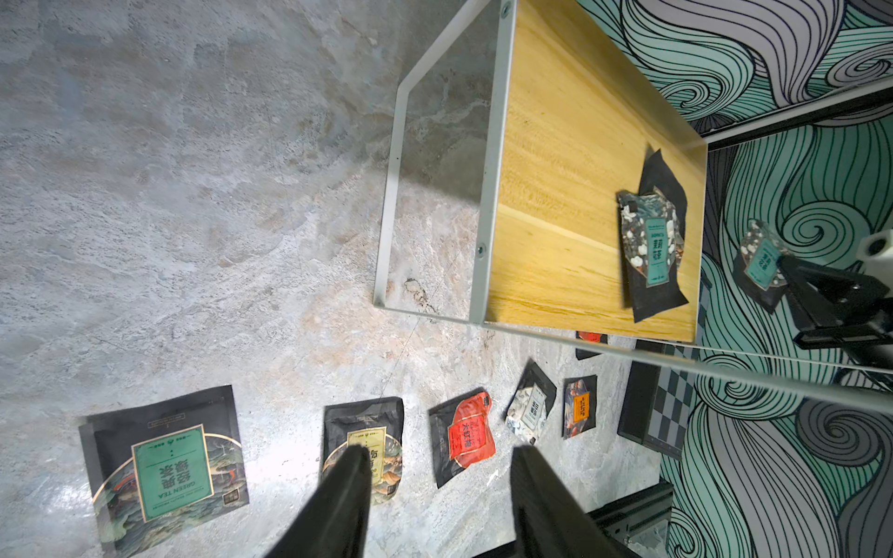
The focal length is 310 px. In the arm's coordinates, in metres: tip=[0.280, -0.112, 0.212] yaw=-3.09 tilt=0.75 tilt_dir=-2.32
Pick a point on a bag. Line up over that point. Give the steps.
Bag: pixel (163, 452)
Where the gripper would land: (306, 353)
Error right in the image ~ -0.092 m
Error up in the image ~ -0.054 m
Image right, in the arm's axes = (cos(yaw), sin(yaw)) = (cos(-3.09), sin(-3.09)) = (-0.999, -0.052)
Image up, in the arm's axes = (-sin(yaw), cos(yaw)) = (0.052, -0.999)
Move = error right * image right + error up * image up = -0.092 * (-0.999, -0.052) + (-0.054) * (0.052, -0.999) = (0.089, 0.059) m
Target = tip + move = (0.280, -0.112) + (0.089, 0.059) = (0.369, -0.053) m
Distance to move = sqrt(0.089**2 + 0.059**2) = 0.107 m
Lined up already (within 0.02 m)? 0.107 >= 0.02, so no
